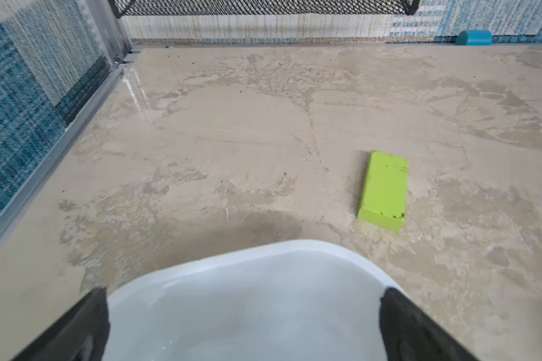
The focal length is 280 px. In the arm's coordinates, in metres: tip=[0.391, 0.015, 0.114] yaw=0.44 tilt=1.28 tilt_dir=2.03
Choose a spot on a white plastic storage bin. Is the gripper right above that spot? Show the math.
White plastic storage bin: at (259, 320)
Spot straight below the gripper: (256, 358)
Error right in the picture ≈ 0.002 m
Error up in the picture ≈ 0.017 m
Picture right, in the arm's axes = (cos(yaw), sin(yaw)) = (cos(0.44), sin(0.44)) = (0.905, 0.426)
Picture up, in the arm's axes = (-sin(yaw), cos(yaw)) = (-0.426, 0.905)
Move = error right · picture right + error up · picture up = 0.002 · (0.905, 0.426) + 0.017 · (-0.426, 0.905) = (-0.005, 0.016) m
New position = tip + move = (0.391, 0.015) + (-0.005, 0.016) = (0.386, 0.031) m
Length of the move = √((-0.005)² + 0.016²) = 0.017 m
Lined up (within 0.02 m)? 0.017 < 0.02, so yes
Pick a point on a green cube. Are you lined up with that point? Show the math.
Green cube: at (383, 200)
Spot straight below the gripper: (256, 358)
Error right in the picture ≈ 0.096 m
Error up in the picture ≈ 0.085 m
Picture right, in the arm's axes = (cos(yaw), sin(yaw)) = (cos(0.44), sin(0.44)) = (0.905, 0.426)
Picture up, in the arm's axes = (-sin(yaw), cos(yaw)) = (-0.426, 0.905)
Move = error right · picture right + error up · picture up = 0.096 · (0.905, 0.426) + 0.085 · (-0.426, 0.905) = (0.051, 0.118) m
New position = tip + move = (0.391, 0.015) + (0.051, 0.118) = (0.442, 0.133) m
Length of the move = √(0.051² + 0.118²) = 0.129 m
Lined up (within 0.02 m)? 0.129 ≥ 0.02, so no
